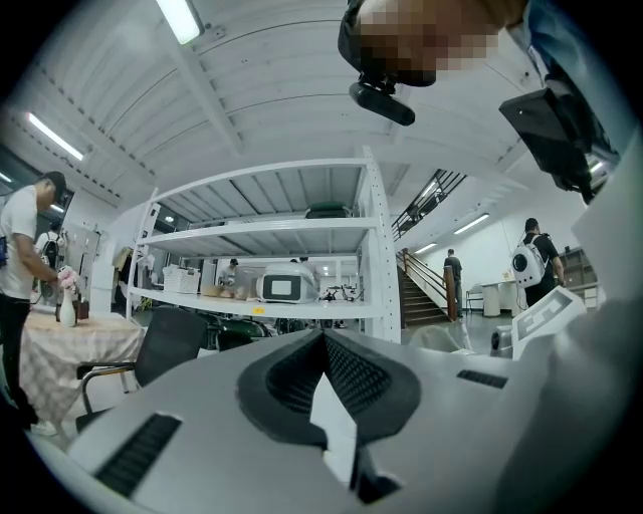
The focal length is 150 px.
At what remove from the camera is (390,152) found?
1458 millimetres

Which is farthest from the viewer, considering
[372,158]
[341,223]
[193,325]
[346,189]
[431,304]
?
[431,304]

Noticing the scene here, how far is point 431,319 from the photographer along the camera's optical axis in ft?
9.30

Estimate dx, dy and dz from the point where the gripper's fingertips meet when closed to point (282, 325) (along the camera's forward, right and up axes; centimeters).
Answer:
(211.9, -61.7, -103.3)

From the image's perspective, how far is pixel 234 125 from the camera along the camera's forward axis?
1.27 meters

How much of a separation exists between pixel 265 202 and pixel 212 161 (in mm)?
1474

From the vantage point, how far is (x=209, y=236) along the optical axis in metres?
0.78

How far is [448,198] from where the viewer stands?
2719 millimetres

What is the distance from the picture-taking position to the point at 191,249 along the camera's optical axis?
107.0 cm

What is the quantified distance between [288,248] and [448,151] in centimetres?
236.1

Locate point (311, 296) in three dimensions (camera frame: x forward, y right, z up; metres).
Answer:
(0.870, -0.057, -0.234)

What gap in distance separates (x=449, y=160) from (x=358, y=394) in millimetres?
2526

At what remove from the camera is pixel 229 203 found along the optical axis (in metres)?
1.18

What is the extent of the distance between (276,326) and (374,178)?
8.215 ft

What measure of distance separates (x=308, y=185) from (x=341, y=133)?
42.63 inches

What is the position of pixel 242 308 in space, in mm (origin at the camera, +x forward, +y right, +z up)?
(634, -364, -239)

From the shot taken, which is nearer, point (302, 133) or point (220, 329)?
point (220, 329)

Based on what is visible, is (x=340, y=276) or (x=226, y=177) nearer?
(x=226, y=177)

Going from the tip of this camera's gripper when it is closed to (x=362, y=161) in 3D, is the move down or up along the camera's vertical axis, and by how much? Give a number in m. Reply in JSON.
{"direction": "up", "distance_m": 0.623}

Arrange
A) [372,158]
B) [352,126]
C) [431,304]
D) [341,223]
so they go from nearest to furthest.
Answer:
[341,223] < [372,158] < [352,126] < [431,304]

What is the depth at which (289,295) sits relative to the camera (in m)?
0.80

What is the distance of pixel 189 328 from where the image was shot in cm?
45.1

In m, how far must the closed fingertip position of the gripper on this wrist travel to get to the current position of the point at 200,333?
0.60

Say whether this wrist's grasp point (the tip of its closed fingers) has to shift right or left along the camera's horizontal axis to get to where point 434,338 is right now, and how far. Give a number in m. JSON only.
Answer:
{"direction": "right", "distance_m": 0.841}

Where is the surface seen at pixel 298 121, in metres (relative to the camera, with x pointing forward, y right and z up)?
(1.338, -0.250, 1.490)

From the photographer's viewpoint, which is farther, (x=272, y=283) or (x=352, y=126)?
(x=352, y=126)

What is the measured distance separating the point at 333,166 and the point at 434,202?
4326 mm
